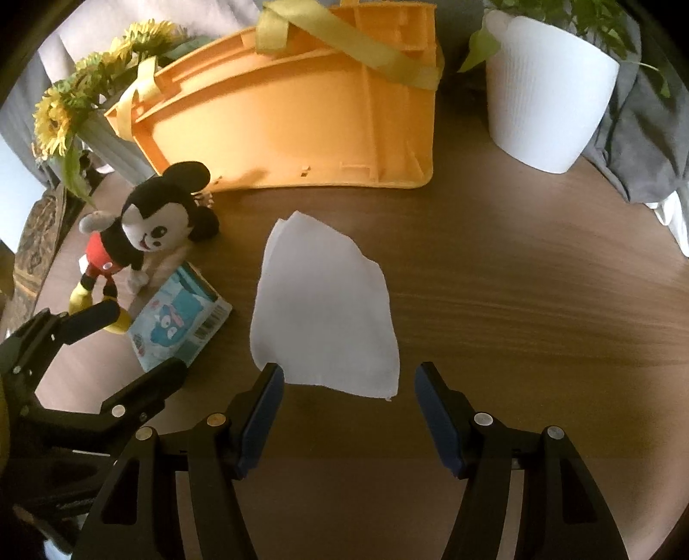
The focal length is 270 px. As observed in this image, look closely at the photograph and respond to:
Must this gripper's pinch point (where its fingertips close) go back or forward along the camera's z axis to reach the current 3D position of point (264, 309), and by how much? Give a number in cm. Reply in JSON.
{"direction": "back", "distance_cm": 2.3}

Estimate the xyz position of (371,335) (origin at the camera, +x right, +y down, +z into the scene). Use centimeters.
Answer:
(1.1, 1.9, 12.6)

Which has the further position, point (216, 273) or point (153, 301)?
point (216, 273)

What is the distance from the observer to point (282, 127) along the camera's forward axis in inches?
6.15

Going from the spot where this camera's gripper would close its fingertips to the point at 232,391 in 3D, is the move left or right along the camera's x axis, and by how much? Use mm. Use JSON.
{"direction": "left", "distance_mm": 66}

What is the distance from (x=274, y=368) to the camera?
0.339ft

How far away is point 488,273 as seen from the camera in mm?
146

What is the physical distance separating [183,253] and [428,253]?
0.19 m

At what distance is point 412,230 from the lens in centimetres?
16.8

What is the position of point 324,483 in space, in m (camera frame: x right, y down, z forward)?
(-0.012, 0.090, 0.105)

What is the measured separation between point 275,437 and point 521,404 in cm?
12.8

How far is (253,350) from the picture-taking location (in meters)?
0.11

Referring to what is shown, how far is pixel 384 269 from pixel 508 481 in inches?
5.05

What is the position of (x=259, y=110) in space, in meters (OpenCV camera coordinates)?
(-0.062, -0.128, 0.143)

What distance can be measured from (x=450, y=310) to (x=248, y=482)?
0.14 m

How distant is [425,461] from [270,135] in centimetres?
22.6

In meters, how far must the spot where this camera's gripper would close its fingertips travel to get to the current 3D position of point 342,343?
0.02

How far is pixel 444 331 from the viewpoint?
13.4cm

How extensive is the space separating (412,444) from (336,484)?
41mm

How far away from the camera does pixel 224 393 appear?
0.13 m

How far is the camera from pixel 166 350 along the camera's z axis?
0.407 feet

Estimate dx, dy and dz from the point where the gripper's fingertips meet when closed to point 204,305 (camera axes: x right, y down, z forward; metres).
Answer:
(-0.082, -0.031, 0.005)

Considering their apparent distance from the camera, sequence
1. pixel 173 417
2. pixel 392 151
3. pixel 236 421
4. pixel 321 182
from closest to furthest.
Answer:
pixel 236 421
pixel 173 417
pixel 392 151
pixel 321 182

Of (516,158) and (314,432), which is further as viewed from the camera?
(516,158)

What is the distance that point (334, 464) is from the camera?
11.0 centimetres

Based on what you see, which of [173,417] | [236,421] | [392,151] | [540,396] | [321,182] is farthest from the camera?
[321,182]
